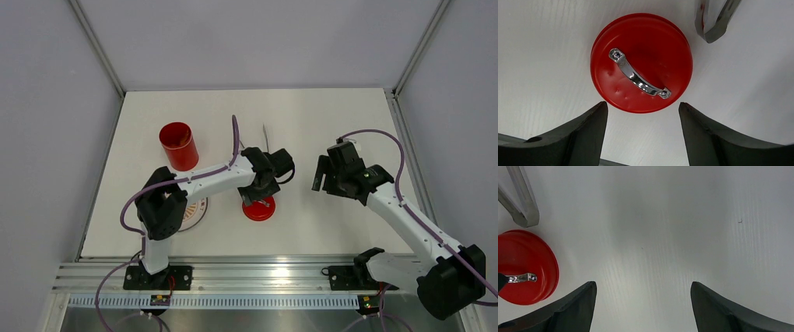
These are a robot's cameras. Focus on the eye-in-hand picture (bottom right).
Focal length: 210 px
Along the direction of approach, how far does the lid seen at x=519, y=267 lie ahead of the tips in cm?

Approx. 8.4 centimetres.

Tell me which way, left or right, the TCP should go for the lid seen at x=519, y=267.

Left.

